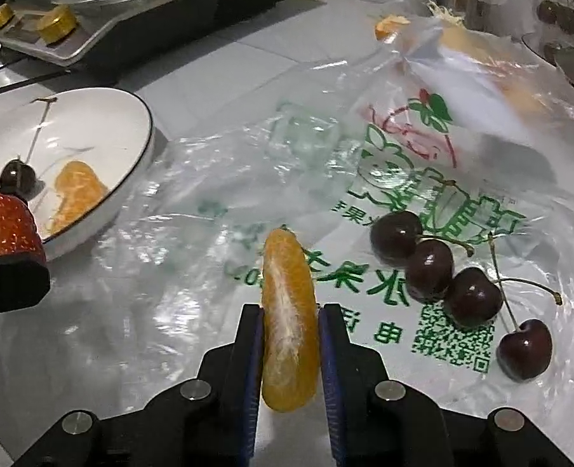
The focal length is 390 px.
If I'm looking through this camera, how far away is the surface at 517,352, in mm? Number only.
148
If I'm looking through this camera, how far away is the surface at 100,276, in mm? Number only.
194
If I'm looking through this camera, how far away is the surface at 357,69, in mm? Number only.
194
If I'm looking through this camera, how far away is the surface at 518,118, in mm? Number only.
167
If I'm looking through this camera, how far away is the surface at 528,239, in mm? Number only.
193
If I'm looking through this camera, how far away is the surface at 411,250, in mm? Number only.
192
